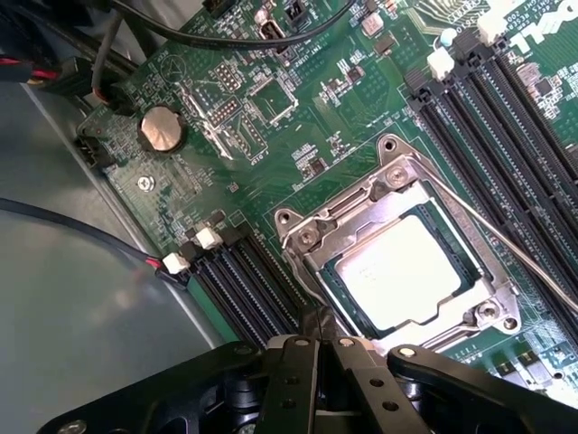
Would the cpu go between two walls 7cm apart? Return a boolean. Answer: True
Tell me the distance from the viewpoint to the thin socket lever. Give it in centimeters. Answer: Approximately 12.6cm
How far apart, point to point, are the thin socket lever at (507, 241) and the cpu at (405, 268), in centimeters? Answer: Approximately 4.0cm
